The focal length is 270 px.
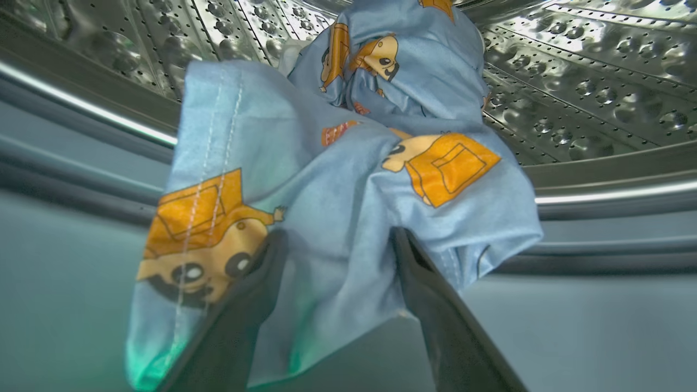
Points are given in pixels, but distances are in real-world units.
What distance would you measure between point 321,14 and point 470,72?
18.0cm

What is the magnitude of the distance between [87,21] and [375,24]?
0.189 meters

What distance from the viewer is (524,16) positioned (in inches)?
10.73

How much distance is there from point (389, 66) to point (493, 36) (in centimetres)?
19.8

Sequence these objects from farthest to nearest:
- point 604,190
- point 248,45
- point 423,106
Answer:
point 248,45 → point 423,106 → point 604,190

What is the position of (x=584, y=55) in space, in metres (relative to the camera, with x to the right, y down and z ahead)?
(0.216, -0.123, 0.232)

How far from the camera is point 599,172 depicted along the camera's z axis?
0.111 metres

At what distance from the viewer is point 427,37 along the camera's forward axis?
0.580ft

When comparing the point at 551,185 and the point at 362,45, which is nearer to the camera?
the point at 551,185

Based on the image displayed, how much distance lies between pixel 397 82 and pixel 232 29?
16.3 centimetres

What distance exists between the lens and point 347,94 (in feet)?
0.624

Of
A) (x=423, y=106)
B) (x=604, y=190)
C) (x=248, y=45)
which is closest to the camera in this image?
(x=604, y=190)

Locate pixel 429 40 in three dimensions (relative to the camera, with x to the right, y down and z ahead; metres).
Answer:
(0.054, -0.100, 0.175)

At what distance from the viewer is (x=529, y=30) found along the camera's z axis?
0.876 feet

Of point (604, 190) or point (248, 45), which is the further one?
point (248, 45)

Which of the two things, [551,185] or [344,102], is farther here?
[344,102]

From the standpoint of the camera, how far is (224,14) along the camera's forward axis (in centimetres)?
22.7

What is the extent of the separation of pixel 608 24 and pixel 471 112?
0.632 feet

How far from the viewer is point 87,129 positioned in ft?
0.328

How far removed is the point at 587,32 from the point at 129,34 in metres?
0.383

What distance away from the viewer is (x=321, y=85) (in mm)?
201

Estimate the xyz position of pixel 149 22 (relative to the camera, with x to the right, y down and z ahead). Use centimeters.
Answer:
(-14.7, -12.5, 18.9)

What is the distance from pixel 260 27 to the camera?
0.804 feet
